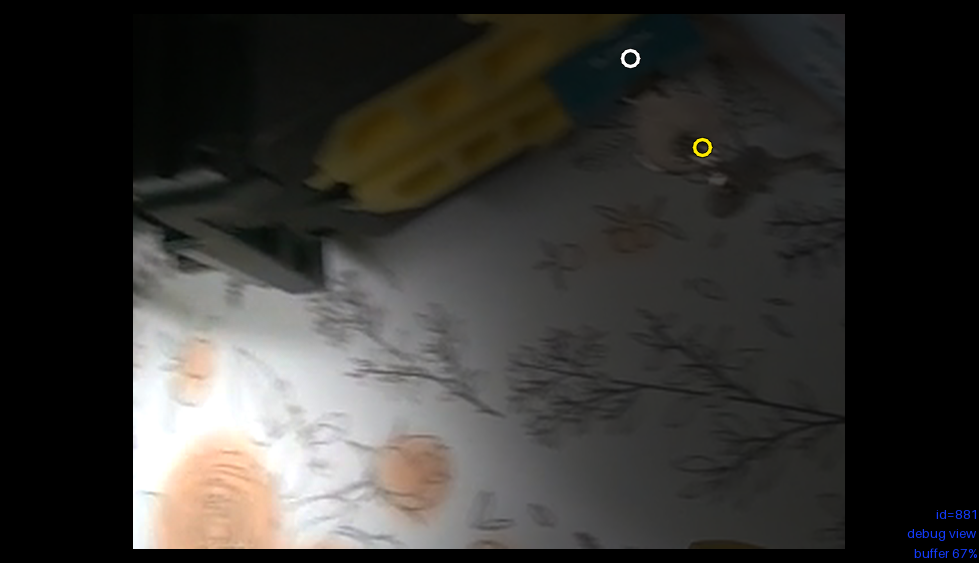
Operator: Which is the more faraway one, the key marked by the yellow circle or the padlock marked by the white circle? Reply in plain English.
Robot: Comparing how far the key marked by the yellow circle and the padlock marked by the white circle are from the camera, the farther is the key.
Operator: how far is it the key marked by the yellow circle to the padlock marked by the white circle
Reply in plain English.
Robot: As the crow flies, the key marked by the yellow circle to the padlock marked by the white circle is 0.045 meters.
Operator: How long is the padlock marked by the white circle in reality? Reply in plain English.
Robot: Physically, the padlock marked by the white circle is about 0.024 meters in length.
